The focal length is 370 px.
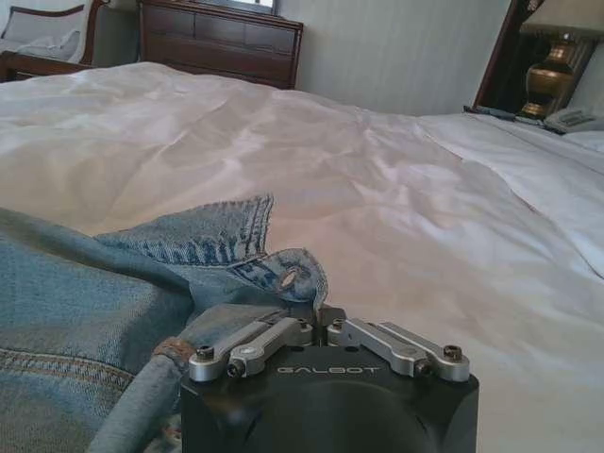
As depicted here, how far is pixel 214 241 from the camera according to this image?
0.25 m

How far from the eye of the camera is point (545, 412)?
0.821ft

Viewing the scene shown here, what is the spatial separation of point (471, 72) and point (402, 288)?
3387mm

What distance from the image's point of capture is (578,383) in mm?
277

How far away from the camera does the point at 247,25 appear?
259.2cm

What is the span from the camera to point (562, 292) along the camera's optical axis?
39.8cm

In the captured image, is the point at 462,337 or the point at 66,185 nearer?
the point at 462,337

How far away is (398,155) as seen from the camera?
2.701ft

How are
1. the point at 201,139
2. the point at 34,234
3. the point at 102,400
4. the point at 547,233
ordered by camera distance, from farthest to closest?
the point at 201,139
the point at 547,233
the point at 34,234
the point at 102,400

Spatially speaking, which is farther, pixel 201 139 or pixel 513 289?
pixel 201 139

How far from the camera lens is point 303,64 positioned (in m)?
3.14

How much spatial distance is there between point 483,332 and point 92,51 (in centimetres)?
294.8

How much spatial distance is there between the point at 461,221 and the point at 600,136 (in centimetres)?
122.0

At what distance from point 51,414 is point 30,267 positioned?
0.10m

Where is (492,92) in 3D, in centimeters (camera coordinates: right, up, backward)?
(163.6, 114.5, -307.5)

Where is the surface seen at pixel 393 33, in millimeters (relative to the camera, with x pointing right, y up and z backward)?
(786, 1610, -3014)

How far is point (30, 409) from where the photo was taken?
0.648 ft

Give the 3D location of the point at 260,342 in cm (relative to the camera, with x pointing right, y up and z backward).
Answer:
(-1.5, -4.6, -14.9)

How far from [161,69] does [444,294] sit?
1245 millimetres

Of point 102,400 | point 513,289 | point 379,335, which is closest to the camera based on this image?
point 379,335

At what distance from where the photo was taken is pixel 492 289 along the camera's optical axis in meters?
0.39

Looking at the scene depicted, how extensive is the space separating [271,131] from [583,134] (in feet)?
4.16

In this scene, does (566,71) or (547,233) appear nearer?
(547,233)
